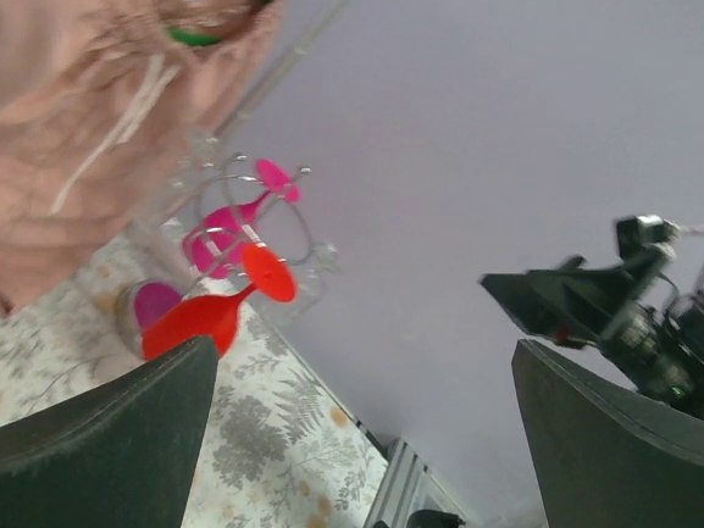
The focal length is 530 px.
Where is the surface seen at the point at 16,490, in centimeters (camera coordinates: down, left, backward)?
(2.9, 4.2, -6.7)

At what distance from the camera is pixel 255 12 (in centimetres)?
54.2

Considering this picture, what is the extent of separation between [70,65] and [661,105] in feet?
2.343

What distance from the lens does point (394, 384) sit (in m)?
0.960

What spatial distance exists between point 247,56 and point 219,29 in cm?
8.6

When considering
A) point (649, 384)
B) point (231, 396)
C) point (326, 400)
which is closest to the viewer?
point (649, 384)

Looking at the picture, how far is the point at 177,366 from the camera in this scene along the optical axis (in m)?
0.120

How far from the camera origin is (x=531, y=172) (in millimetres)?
792

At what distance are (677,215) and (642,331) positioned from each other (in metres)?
0.374

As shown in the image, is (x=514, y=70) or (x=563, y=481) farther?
(x=514, y=70)

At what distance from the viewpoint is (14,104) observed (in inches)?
14.75

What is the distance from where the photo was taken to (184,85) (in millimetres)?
538

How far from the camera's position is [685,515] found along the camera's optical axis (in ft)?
0.217

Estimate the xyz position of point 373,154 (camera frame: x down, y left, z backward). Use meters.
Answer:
(-0.179, -0.037, -0.863)

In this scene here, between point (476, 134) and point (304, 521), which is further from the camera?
point (476, 134)

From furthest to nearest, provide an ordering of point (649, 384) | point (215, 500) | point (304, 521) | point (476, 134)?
point (476, 134) > point (304, 521) > point (215, 500) > point (649, 384)

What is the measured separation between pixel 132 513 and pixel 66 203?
56.1 centimetres

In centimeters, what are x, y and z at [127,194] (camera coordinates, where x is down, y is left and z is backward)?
(-8.5, 27.5, -65.6)

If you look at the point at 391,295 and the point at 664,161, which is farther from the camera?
the point at 391,295

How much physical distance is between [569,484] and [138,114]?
1.615 ft

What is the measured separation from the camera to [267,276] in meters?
0.547

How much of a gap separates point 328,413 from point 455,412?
237 millimetres

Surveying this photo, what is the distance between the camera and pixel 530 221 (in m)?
0.812
